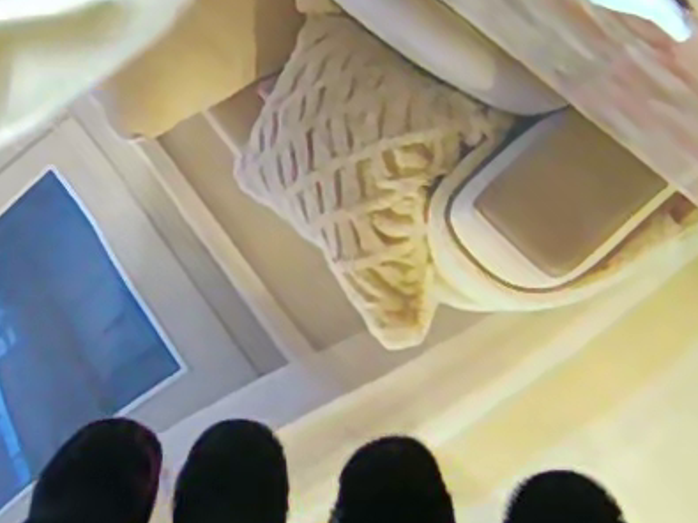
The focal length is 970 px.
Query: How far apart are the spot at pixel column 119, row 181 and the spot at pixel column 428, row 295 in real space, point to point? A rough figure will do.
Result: About 0.24 m.
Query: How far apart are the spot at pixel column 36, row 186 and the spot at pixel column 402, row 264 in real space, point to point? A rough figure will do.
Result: About 0.29 m.
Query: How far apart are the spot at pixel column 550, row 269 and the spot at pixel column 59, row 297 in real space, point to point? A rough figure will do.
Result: About 0.33 m.
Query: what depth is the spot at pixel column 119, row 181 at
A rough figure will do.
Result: About 0.71 m.
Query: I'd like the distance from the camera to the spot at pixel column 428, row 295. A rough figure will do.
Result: About 0.65 m.
